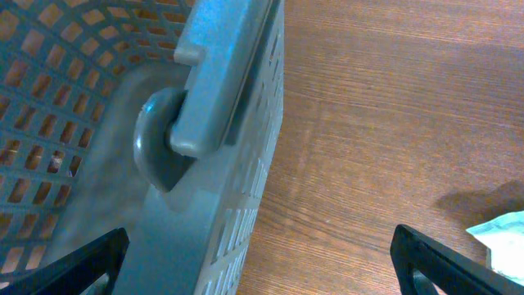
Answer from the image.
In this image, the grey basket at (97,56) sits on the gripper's left.
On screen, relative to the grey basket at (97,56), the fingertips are lower.
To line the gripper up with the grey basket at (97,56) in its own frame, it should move 20.4 cm to the left and 3.1 cm up.
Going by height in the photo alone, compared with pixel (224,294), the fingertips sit higher.
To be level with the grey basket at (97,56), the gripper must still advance 26.8 cm.
